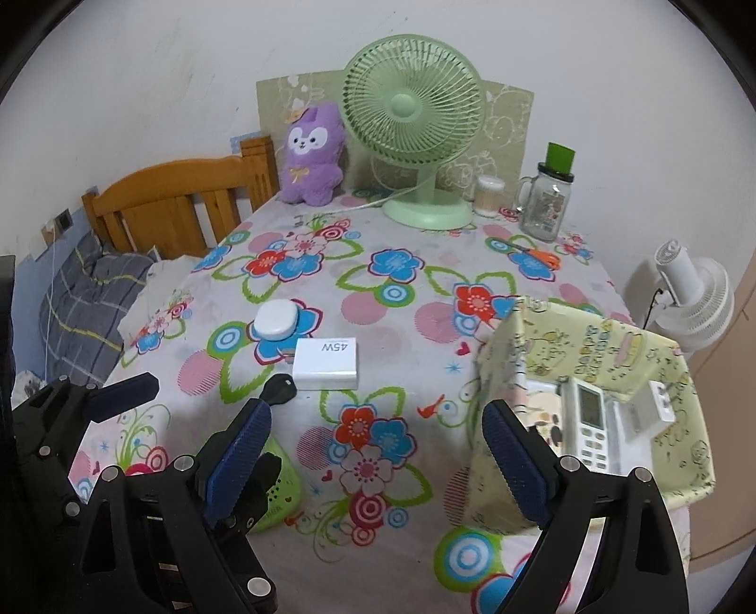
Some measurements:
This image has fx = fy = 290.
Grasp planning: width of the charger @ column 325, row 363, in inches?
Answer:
Something like 2.2 inches.
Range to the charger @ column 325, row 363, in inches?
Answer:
It's about 9.7 inches away.
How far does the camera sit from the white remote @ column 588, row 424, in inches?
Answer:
That's 7.2 inches.
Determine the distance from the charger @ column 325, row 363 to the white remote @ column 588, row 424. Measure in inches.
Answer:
Somewhere around 9.2 inches.
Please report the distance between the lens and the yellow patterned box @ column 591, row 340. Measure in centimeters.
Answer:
I'd say 19.3 centimeters.
